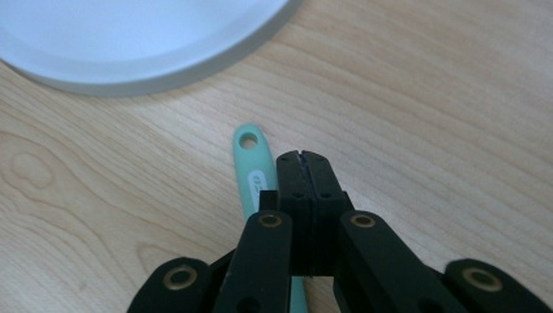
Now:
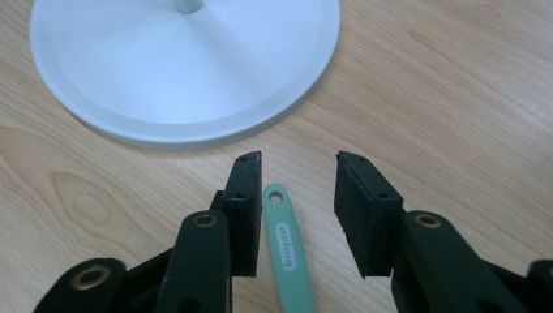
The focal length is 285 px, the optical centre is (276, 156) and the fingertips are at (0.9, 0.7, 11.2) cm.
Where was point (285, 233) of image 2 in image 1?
[259, 183]
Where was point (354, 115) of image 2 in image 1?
[348, 34]
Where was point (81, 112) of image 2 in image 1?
[16, 60]
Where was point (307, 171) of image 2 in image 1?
[289, 107]
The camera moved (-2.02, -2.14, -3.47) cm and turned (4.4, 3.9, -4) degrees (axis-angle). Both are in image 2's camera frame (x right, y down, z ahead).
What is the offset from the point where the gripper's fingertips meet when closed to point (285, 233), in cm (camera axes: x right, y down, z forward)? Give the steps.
Match in image 1: (259, 183)
Lens distortion: small
Without the rotation = (259, 183) rotated by (-4.4, -3.9, 4) degrees = (237, 204)
Shift in x = 237 - 285 = -48 px
Pixels from centre = 237 - 276 = -39 px
Depth = (focal length · move right - pixels from centre · move ahead) / shift = (285 · (-2.02) - (-39) · (-3.47)) / (-48) = (-575.7 - 135.33) / (-48) = -711.03 / (-48) = 14.8 cm
Right of the camera = (x - centre x) · depth / focal length = (285 - 276) · 14.8 / 285 = 0.5 cm
Down from the camera = (y - centre y) · depth / focal length = (233 - 156) · 14.8 / 285 = 4.0 cm
From the fingertips = (right, down, depth) - fingertips = (0.5, 4.0, 14.8) - (0.9, 0.7, 11.2) = (-0.4, 3.3, 3.6) cm
Between the fingers? no
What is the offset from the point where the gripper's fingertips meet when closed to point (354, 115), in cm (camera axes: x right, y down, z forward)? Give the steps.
Match in image 1: (348, 34)
Lens distortion: small
Without the rotation = (348, 34) rotated by (-4.4, -3.9, 4) degrees = (333, 65)
Shift in y = 65 - 115 = -50 px
Pixels from centre = 65 - 156 = -91 px
Depth = (focal length · move down - pixels from centre · move ahead) / shift = (285 · (-2.14) - (-91) · (-3.47)) / (-50) = (-609.9 - 315.77) / (-50) = -925.67 / (-50) = 18.5 cm
Right of the camera = (x - centre x) · depth / focal length = (354 - 276) · 18.5 / 285 = 5.1 cm
Down from the camera = (y - centre y) · depth / focal length = (115 - 156) · 18.5 / 285 = -2.7 cm
From the fingertips = (right, down, depth) - fingertips = (5.1, -2.7, 18.5) - (0.9, 0.7, 11.2) = (4.2, -3.4, 7.3) cm
Between the fingers? no
